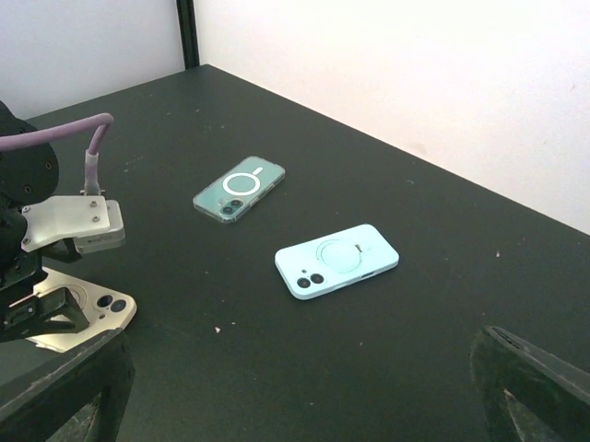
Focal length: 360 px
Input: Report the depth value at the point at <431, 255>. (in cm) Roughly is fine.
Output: 48 cm
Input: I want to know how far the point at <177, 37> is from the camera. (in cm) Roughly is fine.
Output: 89 cm
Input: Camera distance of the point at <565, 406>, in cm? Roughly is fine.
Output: 6 cm
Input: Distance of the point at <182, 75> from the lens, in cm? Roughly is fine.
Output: 86 cm
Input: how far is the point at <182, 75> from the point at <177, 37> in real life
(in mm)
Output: 114 mm
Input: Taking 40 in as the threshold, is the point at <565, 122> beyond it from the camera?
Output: no
